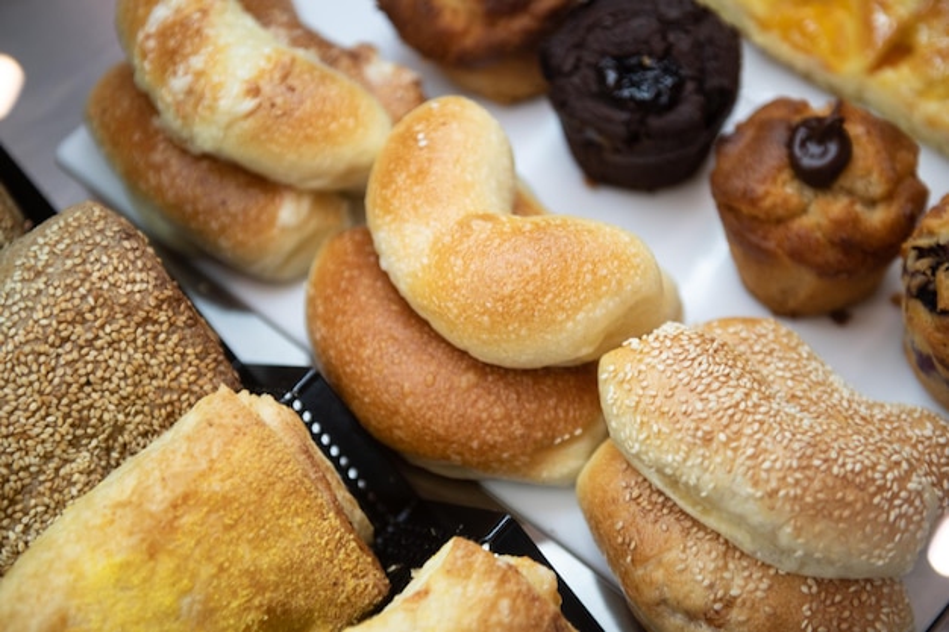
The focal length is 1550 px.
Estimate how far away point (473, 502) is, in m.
0.601
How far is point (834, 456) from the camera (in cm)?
51.6
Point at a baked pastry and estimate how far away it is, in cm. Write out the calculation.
Position in the image: (499, 247)
Endpoints: (378, 156), (623, 338)
Apparent size = √((623 - 378)² + (338 - 156)²) = 305 px
True size ≈ 11.0 cm
Distance from the camera = focal length · true size / apparent size = 1550 · 11.0 / 305 = 55.9 cm
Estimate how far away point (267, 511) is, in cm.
49.8
